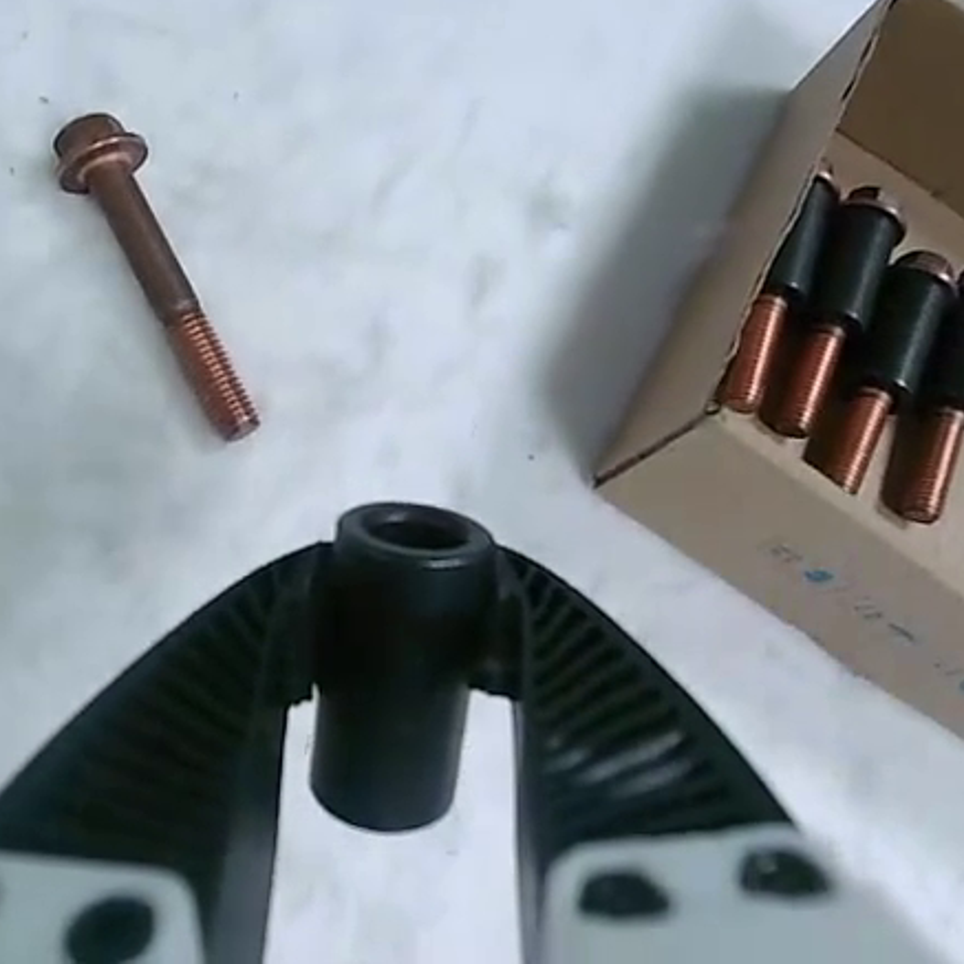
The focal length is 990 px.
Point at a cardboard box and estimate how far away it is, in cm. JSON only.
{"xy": [881, 590], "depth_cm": 20.5}
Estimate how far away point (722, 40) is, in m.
0.292
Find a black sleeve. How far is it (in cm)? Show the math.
Location: (400, 722)
Edges: (407, 831), (422, 505)
Apparent size = √((422 − 407)² + (831 − 505)²) = 326 px
Physical size ≈ 4.2 cm
Distance from the camera = focal length × physical size / apparent size = 990 × 4.2 / 326 = 12.8 cm
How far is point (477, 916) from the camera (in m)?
0.194
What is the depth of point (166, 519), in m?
0.204
